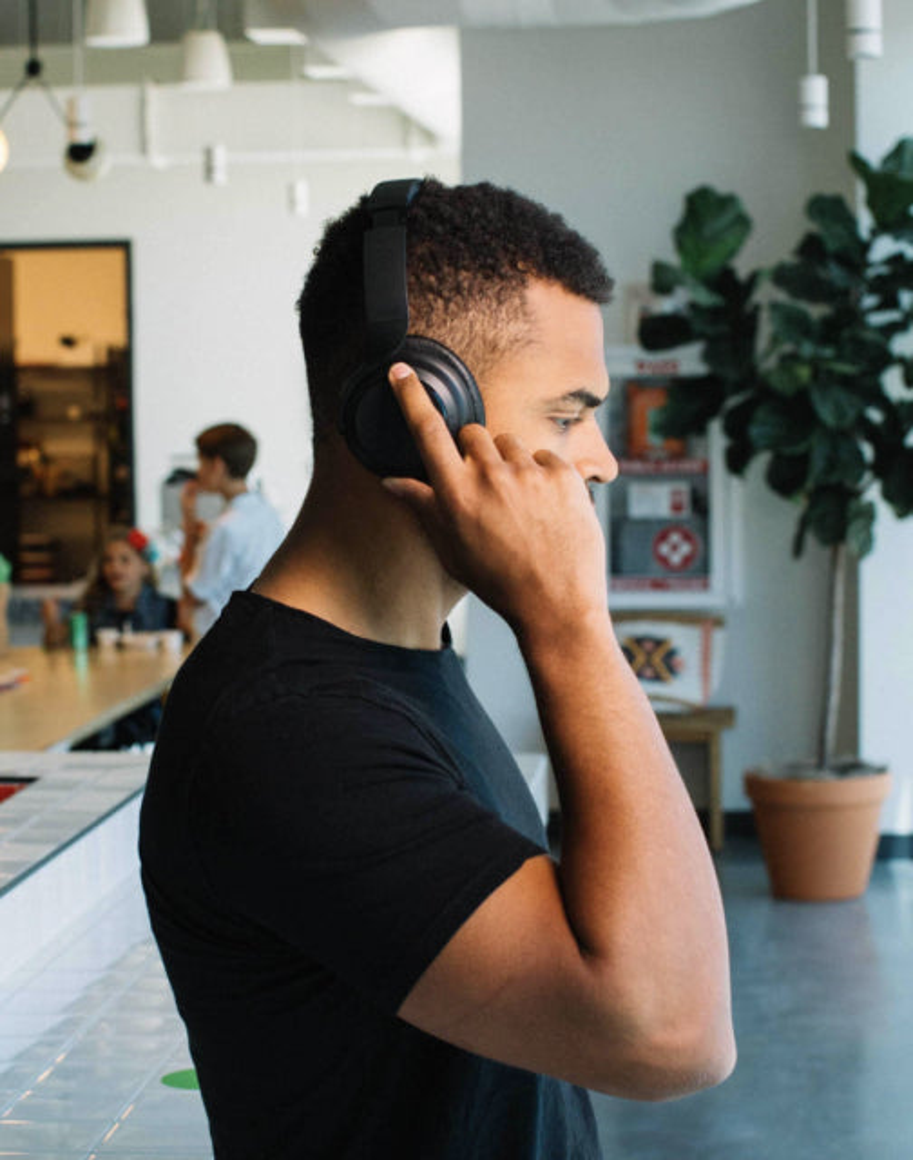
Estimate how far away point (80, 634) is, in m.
6.56
